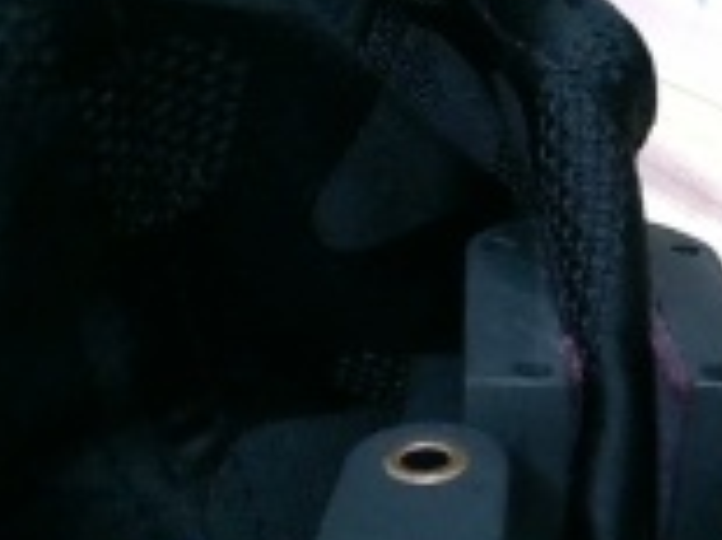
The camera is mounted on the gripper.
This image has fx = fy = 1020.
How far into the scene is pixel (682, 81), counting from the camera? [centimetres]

24.1 centimetres

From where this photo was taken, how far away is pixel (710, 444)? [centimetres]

7.5 centimetres

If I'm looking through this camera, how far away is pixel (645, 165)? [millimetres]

232 millimetres

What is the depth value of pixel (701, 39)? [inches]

9.0 inches

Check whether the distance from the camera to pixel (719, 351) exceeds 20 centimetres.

No

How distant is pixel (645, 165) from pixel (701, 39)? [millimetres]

32 millimetres

